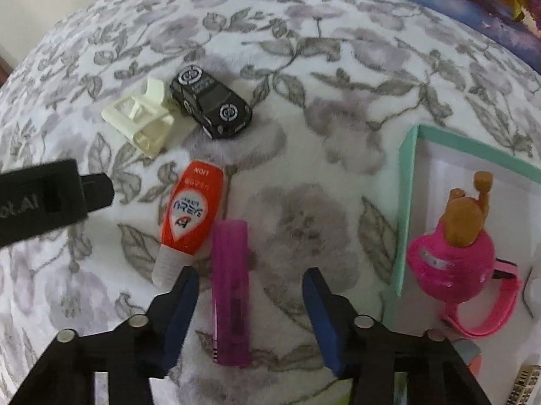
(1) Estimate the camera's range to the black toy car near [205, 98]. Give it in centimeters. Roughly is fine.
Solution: About 16 centimeters.
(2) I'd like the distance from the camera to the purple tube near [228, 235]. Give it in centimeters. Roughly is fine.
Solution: About 14 centimeters.
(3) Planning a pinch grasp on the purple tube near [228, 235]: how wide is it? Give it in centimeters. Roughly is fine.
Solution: About 2 centimeters.
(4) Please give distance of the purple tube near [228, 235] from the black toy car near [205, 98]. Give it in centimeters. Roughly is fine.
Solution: About 9 centimeters.
